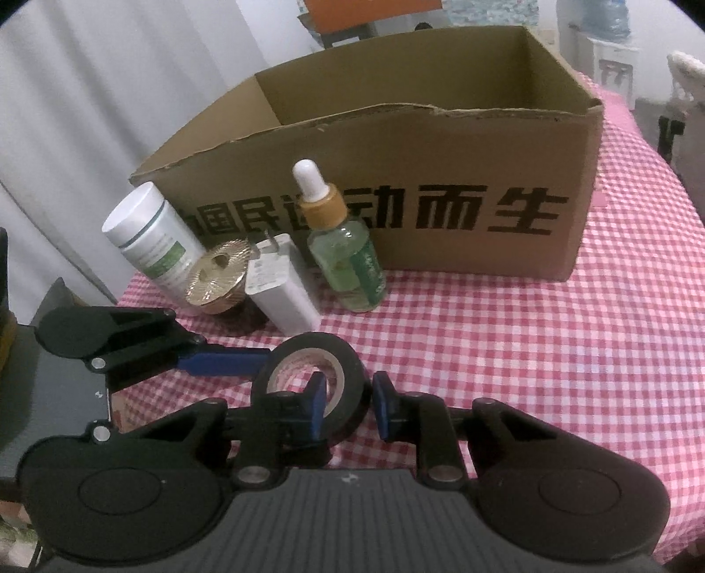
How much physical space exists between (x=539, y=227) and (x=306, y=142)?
12.2 cm

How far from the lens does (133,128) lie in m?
0.92

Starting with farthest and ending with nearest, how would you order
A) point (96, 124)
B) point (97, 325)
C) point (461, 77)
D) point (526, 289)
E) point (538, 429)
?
1. point (96, 124)
2. point (461, 77)
3. point (526, 289)
4. point (97, 325)
5. point (538, 429)

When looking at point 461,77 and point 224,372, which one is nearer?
point 224,372

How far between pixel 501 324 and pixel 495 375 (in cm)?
3.0

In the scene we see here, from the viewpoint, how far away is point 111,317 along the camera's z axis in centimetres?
14.5

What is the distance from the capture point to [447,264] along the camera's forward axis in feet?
0.63

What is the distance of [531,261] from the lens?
6.49 inches

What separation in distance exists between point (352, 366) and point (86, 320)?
0.470 feet

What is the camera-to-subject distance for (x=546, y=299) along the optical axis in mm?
167

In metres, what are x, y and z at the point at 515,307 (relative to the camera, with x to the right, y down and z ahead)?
(0.094, 0.003, 0.171)

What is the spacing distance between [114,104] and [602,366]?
1.42 metres

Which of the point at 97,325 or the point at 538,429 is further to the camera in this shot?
the point at 97,325

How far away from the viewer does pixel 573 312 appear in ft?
0.51

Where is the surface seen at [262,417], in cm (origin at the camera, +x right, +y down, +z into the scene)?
(-2.3, 3.1, 8.3)

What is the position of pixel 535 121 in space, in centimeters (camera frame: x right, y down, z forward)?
(7.1, -7.0, 9.9)

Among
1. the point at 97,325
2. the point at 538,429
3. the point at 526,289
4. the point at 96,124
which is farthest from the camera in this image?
the point at 96,124

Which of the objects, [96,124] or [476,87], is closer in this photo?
[476,87]

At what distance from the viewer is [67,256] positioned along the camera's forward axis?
2.557 ft

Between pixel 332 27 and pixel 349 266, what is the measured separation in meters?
1.14

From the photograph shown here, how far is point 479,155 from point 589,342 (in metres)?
0.12

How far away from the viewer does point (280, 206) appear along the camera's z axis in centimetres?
19.2

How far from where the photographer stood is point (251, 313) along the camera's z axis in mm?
216
